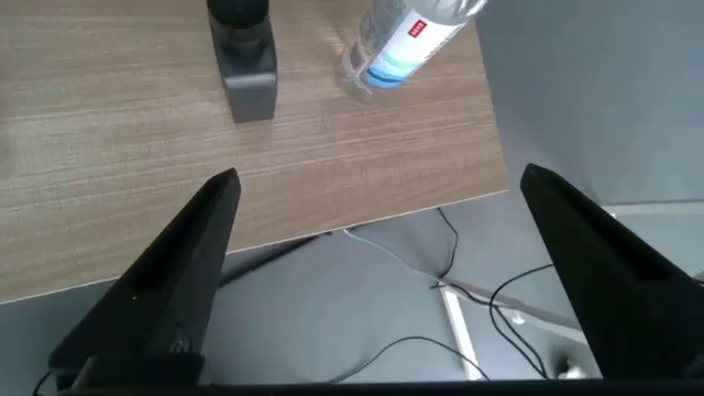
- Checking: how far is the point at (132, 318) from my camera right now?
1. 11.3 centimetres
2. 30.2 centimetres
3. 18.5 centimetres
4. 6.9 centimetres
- 4. 6.9 centimetres
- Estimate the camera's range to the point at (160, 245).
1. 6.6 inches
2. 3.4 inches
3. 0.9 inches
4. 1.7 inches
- 2. 3.4 inches
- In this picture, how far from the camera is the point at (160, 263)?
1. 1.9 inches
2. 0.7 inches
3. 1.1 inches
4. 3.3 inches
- 4. 3.3 inches
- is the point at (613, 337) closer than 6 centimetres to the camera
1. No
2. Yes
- 1. No
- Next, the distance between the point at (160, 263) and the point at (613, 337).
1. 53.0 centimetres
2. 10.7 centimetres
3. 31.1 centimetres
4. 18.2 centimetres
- 2. 10.7 centimetres
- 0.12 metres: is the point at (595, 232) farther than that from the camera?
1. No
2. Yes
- 1. No
